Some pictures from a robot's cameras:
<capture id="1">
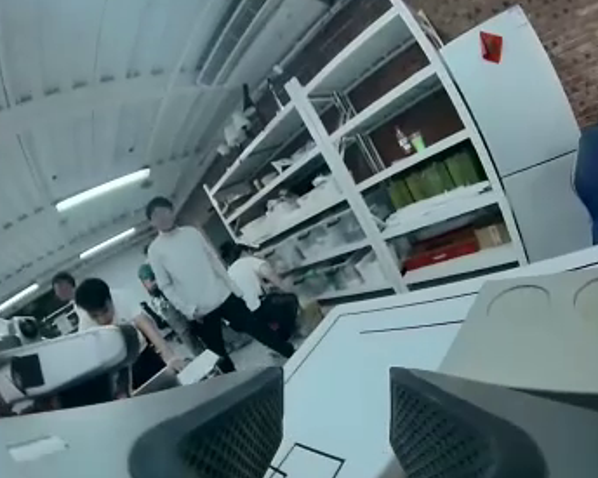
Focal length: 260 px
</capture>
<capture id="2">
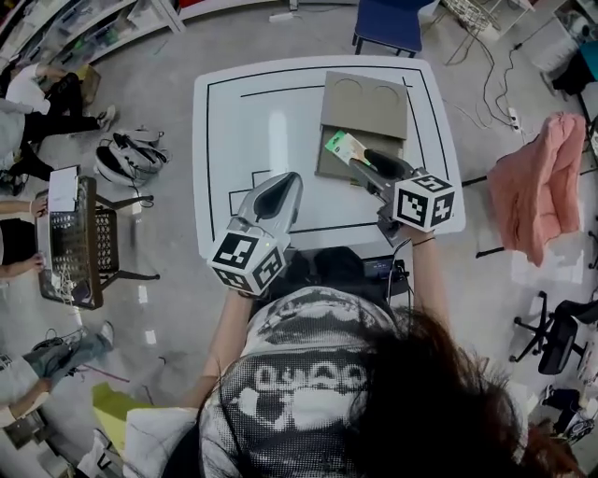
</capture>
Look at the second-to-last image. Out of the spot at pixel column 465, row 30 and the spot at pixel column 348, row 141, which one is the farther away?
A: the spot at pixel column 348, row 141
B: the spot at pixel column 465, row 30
A
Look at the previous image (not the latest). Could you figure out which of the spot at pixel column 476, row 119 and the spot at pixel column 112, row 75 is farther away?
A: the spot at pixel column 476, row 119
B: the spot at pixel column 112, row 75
B
